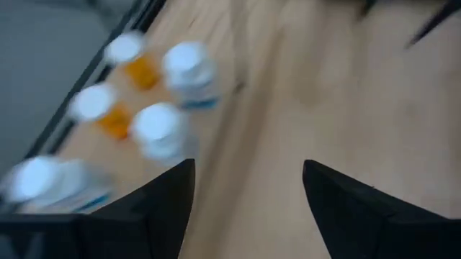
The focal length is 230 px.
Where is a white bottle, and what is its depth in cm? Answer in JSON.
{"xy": [189, 67], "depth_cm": 24.1}
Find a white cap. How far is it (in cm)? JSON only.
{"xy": [94, 101], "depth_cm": 25.3}
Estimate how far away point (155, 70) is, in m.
0.336
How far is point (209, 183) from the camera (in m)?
0.318
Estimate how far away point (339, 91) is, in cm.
35.9
